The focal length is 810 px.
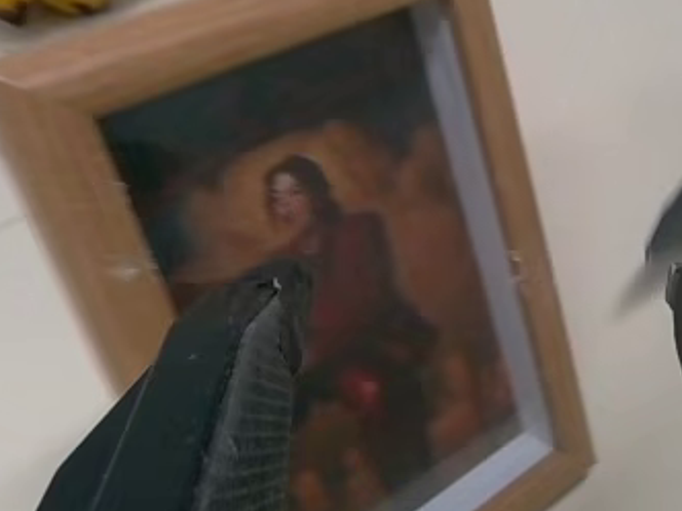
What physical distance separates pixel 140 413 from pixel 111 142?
0.091m

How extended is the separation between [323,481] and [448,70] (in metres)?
0.107

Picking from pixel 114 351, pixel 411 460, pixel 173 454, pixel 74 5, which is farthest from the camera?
pixel 74 5

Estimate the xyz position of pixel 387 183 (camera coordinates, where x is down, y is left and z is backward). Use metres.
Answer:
(-0.017, -0.011, -0.196)

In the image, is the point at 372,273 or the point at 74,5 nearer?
the point at 372,273

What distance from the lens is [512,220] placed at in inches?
8.29

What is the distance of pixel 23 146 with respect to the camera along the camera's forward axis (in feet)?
0.480

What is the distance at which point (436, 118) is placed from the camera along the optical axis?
0.200 m

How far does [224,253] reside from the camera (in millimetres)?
174

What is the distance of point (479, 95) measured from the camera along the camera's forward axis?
19.6 centimetres

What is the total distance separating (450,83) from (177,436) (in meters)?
0.145

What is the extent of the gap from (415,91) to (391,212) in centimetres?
3.0

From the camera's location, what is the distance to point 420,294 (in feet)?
0.689

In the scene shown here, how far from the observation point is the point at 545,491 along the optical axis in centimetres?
23.5

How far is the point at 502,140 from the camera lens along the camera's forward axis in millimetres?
204

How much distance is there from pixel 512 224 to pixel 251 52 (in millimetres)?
85

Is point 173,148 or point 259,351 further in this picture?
point 173,148

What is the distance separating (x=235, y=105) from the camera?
167mm

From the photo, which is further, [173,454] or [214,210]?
[214,210]

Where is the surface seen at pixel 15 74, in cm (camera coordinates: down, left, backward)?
(-3.1, 5.5, -14.4)

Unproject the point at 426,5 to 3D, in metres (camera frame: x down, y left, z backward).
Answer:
(-0.059, -0.020, -0.187)

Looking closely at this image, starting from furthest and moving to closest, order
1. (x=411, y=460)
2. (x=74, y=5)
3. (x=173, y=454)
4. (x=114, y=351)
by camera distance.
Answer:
1. (x=74, y=5)
2. (x=411, y=460)
3. (x=114, y=351)
4. (x=173, y=454)
